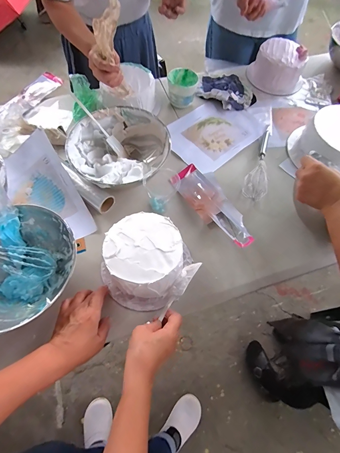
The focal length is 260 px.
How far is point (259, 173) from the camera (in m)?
0.684
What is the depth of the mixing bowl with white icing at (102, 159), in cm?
66.5
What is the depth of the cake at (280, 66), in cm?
89.3
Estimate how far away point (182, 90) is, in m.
0.772
